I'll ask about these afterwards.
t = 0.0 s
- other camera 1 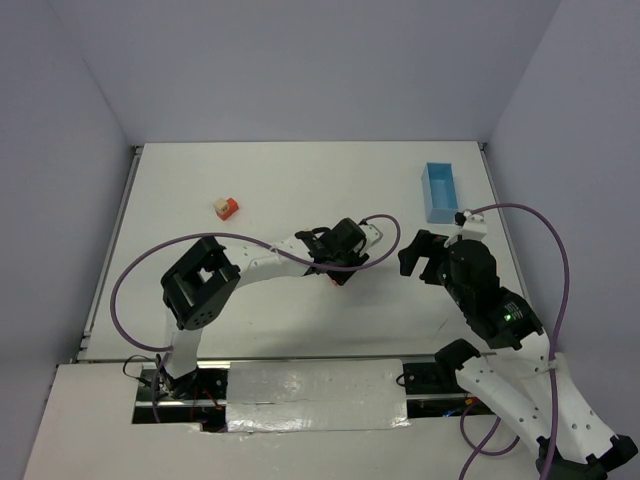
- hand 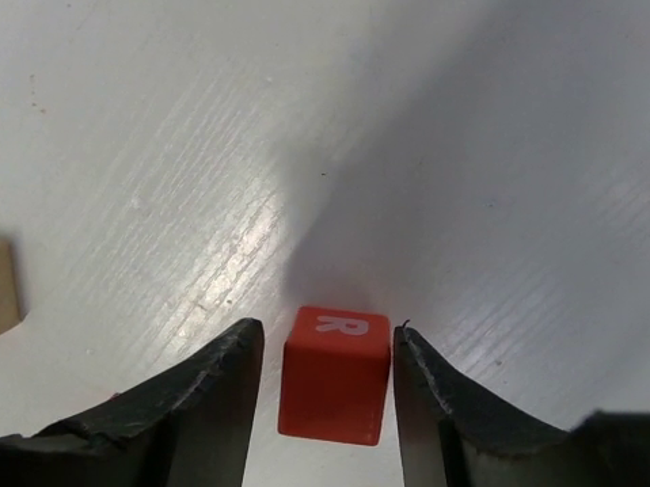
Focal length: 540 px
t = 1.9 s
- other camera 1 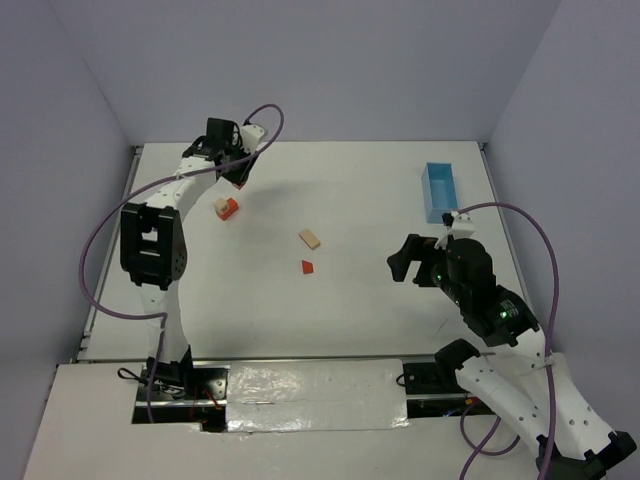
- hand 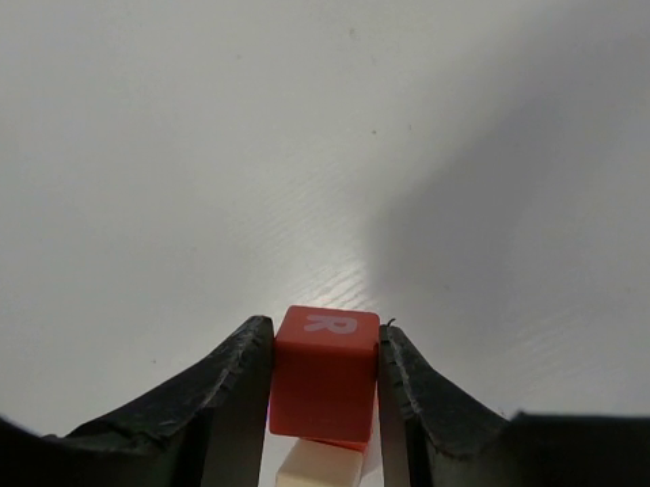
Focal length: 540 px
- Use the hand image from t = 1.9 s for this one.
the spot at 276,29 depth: 24.1 centimetres.
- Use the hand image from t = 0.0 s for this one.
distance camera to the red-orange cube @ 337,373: 13.8 centimetres.
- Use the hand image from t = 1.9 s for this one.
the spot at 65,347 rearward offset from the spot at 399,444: 20.3 centimetres.
